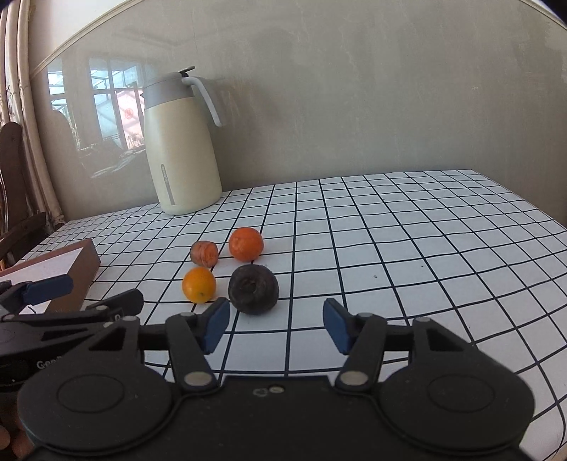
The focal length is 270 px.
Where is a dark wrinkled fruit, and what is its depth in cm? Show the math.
Location: (252, 285)
Opposite edges: (228, 289), (278, 289)
Span in pixels = 278 - 228 = 50 px
Physical span ≈ 4.3 cm
Distance from the camera = focal length · physical span / span in pixels = 270 · 4.3 / 50 = 23.2 cm
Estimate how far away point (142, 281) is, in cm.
29.9
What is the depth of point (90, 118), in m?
0.531
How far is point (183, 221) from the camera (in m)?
0.451
